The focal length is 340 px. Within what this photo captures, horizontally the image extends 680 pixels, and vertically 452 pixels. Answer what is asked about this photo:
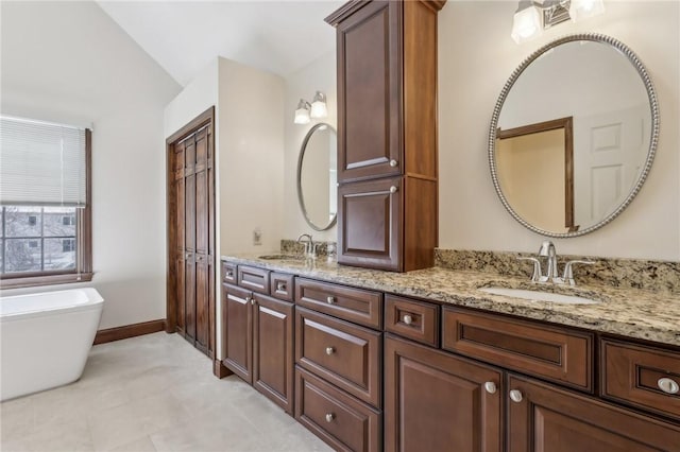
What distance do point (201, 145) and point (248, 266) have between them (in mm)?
1411

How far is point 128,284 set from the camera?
11.8 feet

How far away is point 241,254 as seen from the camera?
274 cm

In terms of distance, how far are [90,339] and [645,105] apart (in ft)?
12.0

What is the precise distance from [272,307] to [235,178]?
1203 millimetres

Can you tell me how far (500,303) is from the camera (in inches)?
41.5

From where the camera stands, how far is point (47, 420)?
6.88ft

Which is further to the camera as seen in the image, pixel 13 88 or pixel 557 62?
pixel 13 88

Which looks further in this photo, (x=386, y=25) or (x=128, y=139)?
(x=128, y=139)

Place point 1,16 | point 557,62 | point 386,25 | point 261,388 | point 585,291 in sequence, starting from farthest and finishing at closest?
point 1,16 > point 261,388 > point 386,25 > point 557,62 > point 585,291

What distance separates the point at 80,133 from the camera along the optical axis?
3361 mm

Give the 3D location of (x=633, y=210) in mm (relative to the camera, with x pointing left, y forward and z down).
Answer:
(-1150, 1316, -60)

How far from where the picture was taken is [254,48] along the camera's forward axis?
2936 mm

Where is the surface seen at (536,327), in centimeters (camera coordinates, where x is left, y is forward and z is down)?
(-58, 100, 30)

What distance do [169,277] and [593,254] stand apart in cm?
377

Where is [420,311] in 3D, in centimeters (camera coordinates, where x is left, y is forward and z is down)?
(-31, 129, 33)

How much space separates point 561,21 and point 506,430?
5.46 feet

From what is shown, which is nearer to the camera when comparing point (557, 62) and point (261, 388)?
point (557, 62)

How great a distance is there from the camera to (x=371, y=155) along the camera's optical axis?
1854mm

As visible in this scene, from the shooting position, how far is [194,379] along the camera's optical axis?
264 cm

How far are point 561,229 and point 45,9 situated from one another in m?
4.54

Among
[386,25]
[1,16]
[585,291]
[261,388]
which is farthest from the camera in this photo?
[1,16]

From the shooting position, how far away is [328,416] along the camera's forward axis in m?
1.71
